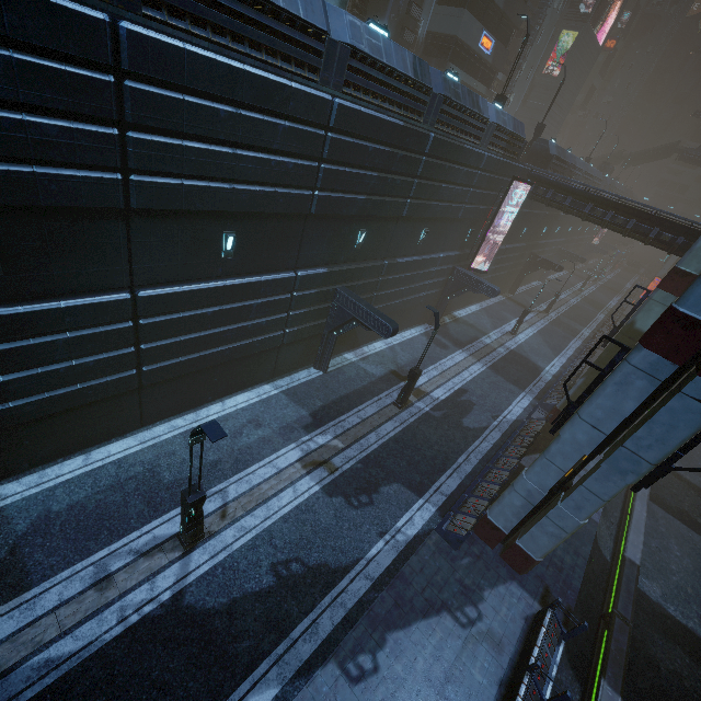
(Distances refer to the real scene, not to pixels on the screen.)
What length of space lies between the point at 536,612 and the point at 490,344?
19.1m

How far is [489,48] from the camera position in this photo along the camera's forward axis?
94.8 feet

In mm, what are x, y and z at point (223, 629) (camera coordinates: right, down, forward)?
(-3344, 7369, 9266)

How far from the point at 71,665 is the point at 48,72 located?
490 inches

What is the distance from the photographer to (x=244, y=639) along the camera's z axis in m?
9.23

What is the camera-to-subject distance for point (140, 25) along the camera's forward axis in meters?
7.30

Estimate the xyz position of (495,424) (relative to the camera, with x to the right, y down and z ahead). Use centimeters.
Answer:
(816, 416, 1970)

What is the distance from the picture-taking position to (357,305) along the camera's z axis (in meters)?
15.9

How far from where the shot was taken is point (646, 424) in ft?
29.7

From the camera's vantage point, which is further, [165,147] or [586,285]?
[586,285]

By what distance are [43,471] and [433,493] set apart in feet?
45.5

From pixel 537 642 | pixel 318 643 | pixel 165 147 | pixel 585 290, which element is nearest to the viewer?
pixel 165 147

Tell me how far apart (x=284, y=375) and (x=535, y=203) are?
26.1m

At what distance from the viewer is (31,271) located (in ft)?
26.8

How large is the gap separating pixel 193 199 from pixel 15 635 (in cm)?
1138

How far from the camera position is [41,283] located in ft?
27.7

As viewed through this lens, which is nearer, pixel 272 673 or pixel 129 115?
pixel 129 115

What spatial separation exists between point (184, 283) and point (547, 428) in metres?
20.6

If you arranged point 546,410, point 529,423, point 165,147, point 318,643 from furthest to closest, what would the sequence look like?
1. point 546,410
2. point 529,423
3. point 318,643
4. point 165,147

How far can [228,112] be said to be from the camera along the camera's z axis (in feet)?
29.5

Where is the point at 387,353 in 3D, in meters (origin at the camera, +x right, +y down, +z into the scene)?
(2.36, 0.18, 22.53)

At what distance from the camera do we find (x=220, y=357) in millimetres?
13805

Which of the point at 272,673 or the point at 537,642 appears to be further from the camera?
the point at 537,642
